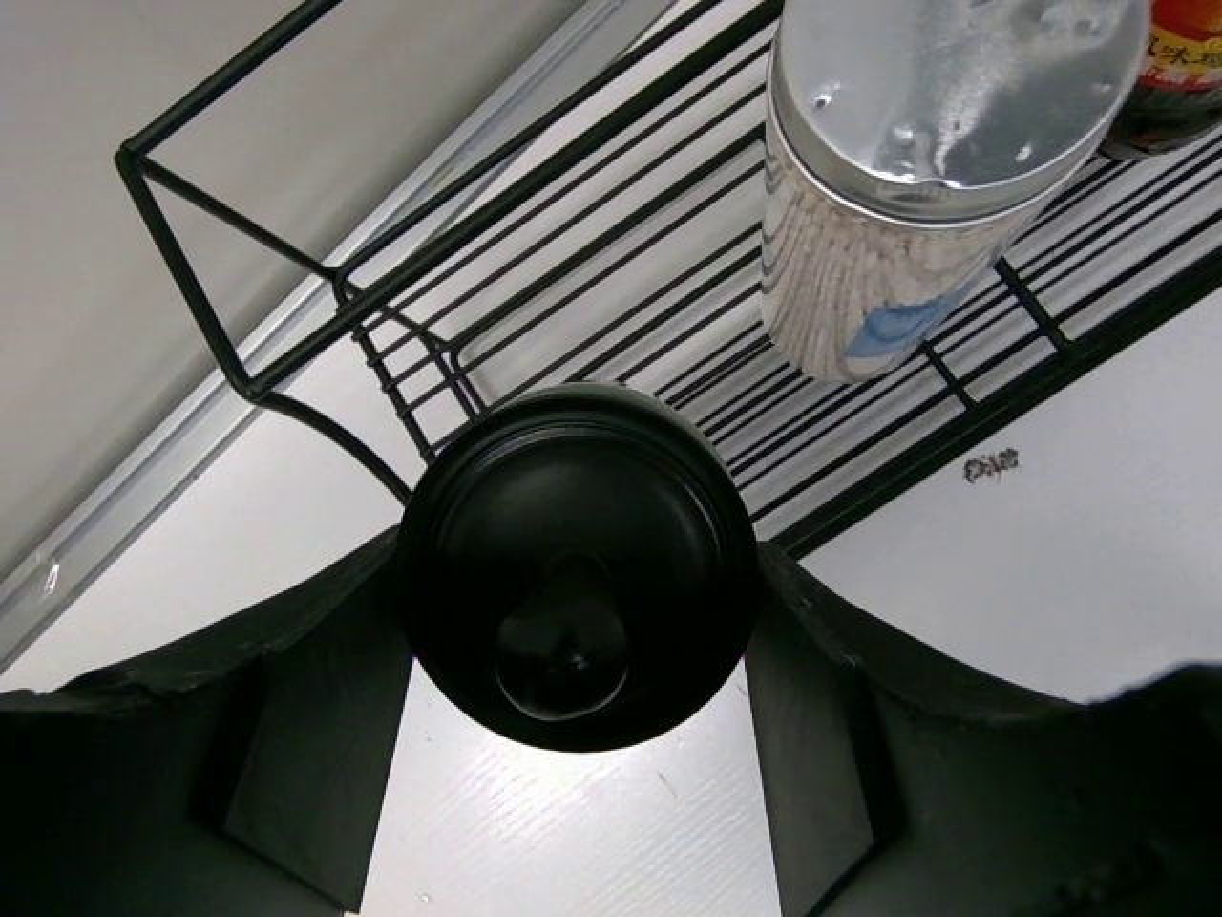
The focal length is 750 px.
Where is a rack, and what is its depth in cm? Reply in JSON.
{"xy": [604, 258], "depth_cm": 43.0}
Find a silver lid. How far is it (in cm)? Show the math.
Location: (930, 109)
Endpoints: (776, 110), (1116, 110)
Span in the image = 1116 - 776 = 340 px
Real span ≈ 5.3 cm
Distance from the camera = focal length · real span / span in the image = 750 · 5.3 / 340 = 11.7 cm
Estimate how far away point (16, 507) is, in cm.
46.2
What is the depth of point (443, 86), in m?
0.438
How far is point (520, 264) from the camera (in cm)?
43.8
